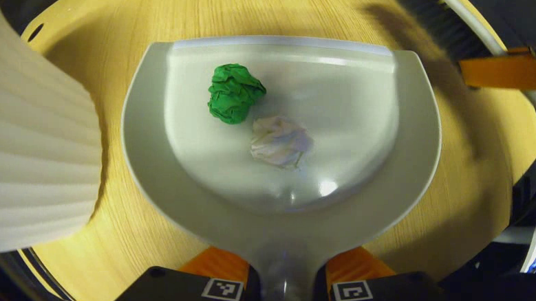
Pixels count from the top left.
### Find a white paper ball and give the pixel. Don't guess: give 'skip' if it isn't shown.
(281, 140)

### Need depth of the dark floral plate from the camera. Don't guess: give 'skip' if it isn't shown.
skip

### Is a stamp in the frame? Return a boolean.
False

